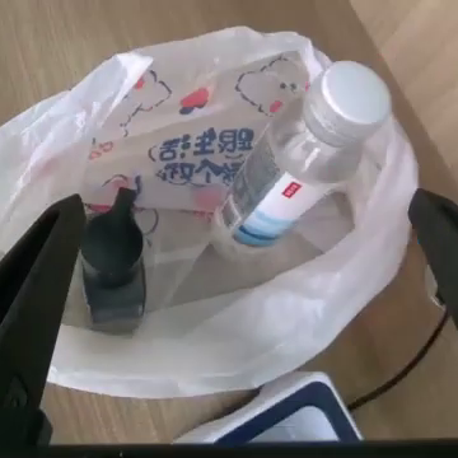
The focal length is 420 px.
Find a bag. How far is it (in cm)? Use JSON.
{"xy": [153, 129], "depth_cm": 33.6}
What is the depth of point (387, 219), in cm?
32.0
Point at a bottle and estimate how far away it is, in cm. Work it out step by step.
Pixel: (303, 159)
Edge pixels: (267, 128), (326, 192)
Size in pixels = sqrt((326 - 267)^2 + (192 - 128)^2) = 87 px
Real size: about 5.3 cm
Depth = focal length * real size / size in pixels = 420 * 5.3 / 87 = 25.6 cm
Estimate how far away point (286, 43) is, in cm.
32.6
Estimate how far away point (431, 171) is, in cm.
46.0
